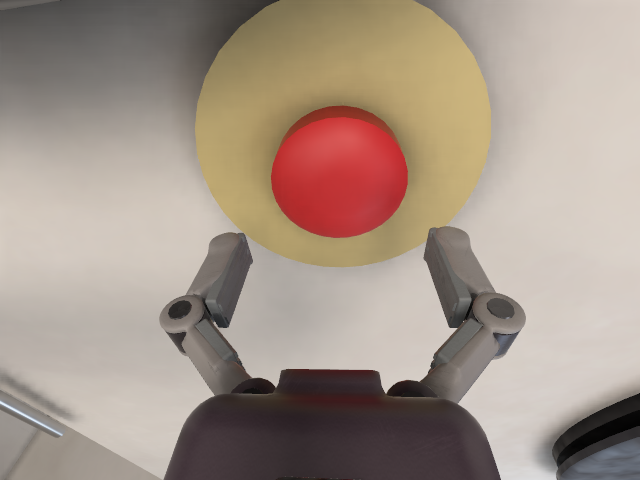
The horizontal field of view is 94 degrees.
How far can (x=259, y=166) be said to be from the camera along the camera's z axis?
0.146 meters

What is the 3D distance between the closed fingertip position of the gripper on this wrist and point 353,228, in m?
0.022

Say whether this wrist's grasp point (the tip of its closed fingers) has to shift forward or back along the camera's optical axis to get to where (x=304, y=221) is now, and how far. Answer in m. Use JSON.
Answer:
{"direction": "forward", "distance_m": 0.018}

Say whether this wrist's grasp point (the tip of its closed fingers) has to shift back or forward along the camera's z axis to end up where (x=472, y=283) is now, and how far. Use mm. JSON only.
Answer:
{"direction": "back", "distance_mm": 31}

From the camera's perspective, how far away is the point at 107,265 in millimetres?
229

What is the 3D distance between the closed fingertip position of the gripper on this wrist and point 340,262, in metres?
0.068

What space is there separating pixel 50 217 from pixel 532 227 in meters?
0.312

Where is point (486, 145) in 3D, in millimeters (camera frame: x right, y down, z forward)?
(74, -42, 134)

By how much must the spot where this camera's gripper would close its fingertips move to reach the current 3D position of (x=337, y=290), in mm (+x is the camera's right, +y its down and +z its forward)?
(8, 38, 115)

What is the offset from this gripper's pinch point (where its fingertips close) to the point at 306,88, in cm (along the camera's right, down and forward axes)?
(-1.2, -6.3, 0.2)

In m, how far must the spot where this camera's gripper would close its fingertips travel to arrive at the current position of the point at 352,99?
0.060

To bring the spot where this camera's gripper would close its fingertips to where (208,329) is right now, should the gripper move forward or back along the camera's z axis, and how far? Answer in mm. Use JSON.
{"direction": "back", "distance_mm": 35}

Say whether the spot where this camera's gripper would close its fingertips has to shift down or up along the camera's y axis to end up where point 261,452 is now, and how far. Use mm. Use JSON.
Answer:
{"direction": "down", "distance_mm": 34}

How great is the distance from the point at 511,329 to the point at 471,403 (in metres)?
0.357

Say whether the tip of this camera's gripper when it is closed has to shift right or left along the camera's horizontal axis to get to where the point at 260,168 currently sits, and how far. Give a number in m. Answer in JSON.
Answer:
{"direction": "left", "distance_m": 0.035}

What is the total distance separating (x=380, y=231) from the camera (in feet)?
0.553

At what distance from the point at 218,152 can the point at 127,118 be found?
56 mm

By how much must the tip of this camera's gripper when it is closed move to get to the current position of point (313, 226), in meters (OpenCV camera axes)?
(-0.009, -0.008, 0.020)

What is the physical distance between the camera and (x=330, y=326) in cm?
26.8

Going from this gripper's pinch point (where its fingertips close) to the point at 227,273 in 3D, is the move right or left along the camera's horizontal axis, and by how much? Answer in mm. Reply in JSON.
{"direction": "left", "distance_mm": 38}
